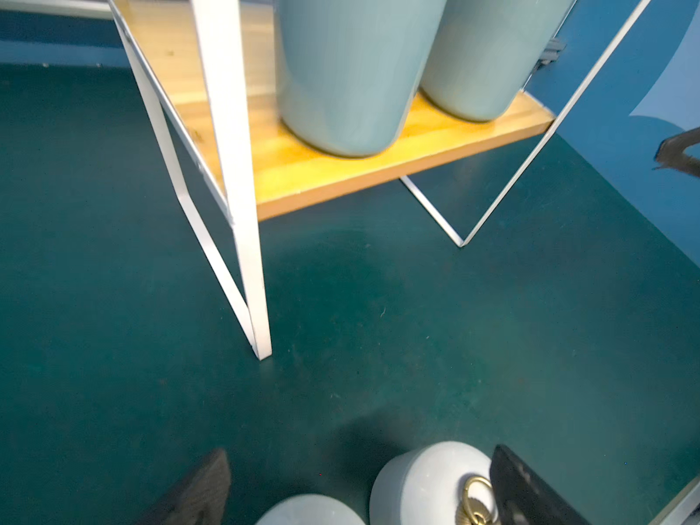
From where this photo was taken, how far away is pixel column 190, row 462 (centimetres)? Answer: It's about 20.2 cm away.
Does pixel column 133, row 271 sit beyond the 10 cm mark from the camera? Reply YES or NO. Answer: YES.
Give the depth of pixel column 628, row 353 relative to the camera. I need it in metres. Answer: Roughly 0.334 m from the viewpoint.
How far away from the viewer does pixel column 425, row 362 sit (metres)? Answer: 0.276 m from the camera.
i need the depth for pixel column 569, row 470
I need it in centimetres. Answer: About 24.7 cm from the camera.
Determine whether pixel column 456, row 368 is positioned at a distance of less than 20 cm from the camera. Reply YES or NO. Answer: NO.
